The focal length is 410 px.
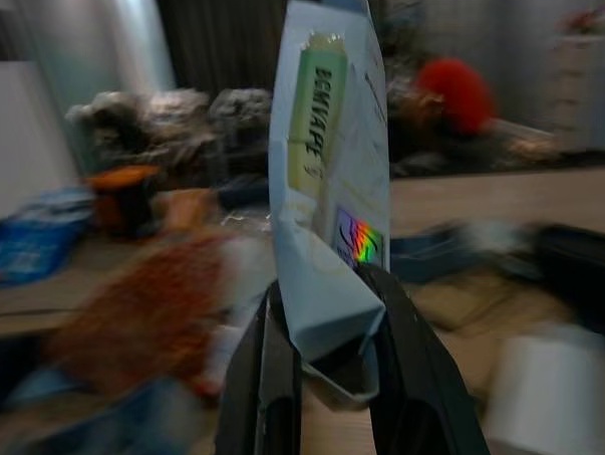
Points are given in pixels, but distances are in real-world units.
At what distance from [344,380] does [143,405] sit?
6.59 inches

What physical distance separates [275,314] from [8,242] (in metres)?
0.525

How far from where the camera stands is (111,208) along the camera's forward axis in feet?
1.520

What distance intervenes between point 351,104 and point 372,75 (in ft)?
0.073

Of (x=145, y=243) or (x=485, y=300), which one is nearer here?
(x=485, y=300)

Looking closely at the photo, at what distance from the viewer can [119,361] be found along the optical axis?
8.85 inches

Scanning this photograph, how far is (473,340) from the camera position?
244mm

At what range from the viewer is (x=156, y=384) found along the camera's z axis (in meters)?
0.215

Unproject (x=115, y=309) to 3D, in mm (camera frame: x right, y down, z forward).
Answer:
(-111, 49, 237)

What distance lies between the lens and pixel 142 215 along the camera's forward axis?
477 mm

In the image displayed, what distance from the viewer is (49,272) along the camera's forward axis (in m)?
0.448

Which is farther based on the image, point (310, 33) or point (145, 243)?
point (145, 243)

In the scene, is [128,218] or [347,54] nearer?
[347,54]

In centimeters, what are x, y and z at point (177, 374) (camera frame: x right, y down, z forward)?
(-7.1, 8.2, 22.6)

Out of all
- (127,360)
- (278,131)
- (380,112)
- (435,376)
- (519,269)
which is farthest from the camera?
(519,269)

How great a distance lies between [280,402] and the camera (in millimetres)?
64

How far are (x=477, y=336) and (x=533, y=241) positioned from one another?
0.291 ft

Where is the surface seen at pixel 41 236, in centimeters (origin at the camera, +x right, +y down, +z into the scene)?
(-31.3, 1.1, 47.6)

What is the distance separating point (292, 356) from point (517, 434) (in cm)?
14.6

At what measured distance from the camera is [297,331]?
7.1cm

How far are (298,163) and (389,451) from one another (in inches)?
2.34

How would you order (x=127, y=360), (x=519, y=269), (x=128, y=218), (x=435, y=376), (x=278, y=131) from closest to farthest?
(x=435, y=376), (x=278, y=131), (x=127, y=360), (x=519, y=269), (x=128, y=218)

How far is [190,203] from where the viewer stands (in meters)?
0.516
